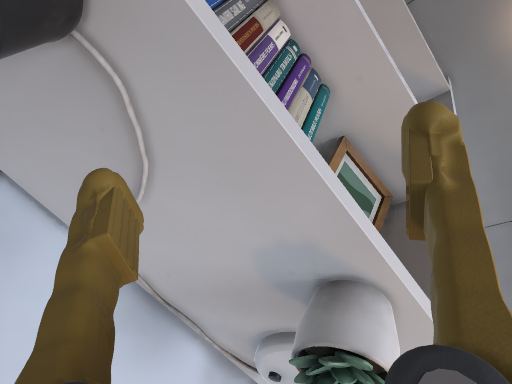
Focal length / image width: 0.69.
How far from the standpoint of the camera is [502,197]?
1158 mm

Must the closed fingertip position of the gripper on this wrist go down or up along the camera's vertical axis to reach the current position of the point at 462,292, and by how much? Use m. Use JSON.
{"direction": "down", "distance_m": 0.027}

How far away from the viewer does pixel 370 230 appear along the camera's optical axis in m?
0.276

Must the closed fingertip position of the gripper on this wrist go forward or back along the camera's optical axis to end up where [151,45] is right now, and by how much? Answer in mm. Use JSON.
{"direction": "forward", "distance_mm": 88}

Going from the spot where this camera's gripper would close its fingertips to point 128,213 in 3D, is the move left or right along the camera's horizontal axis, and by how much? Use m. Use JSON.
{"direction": "left", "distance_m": 0.049}

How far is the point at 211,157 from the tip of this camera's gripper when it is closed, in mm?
139

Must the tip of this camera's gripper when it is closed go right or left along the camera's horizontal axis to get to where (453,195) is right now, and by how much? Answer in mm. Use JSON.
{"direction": "right", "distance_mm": 46}

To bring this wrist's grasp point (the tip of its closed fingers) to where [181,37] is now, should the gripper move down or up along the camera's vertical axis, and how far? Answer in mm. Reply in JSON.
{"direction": "up", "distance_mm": 84}

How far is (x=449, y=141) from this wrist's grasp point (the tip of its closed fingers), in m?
0.063

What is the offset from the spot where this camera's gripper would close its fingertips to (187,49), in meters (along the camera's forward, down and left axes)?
(0.082, -0.078, 0.043)

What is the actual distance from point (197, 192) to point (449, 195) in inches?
9.18

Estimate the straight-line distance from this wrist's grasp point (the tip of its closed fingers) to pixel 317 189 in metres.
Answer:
0.128

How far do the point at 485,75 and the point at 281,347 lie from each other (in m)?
0.934

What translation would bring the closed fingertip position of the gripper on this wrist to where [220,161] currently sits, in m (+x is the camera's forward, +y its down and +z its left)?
(0.133, -0.014, 0.028)

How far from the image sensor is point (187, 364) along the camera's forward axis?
47.3 centimetres

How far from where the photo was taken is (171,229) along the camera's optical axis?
13.60 inches

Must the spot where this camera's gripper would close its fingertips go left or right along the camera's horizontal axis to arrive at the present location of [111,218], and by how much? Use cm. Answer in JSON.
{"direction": "left", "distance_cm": 4.7}

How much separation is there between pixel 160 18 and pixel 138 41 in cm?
2.4

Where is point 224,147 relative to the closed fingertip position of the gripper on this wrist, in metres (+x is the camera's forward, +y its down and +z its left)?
(0.123, -0.023, 0.024)

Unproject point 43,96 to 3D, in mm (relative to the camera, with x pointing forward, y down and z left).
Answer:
(284, -76, 168)
